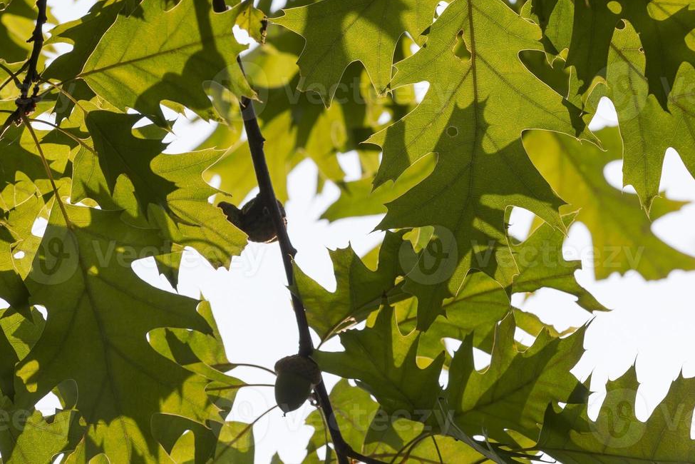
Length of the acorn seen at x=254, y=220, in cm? 2.9 centimetres
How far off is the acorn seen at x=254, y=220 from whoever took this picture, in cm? 51.5 centimetres
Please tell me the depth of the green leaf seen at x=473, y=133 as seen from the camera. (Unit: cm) 46.9 centimetres
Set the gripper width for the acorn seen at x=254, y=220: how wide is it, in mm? 20 millimetres
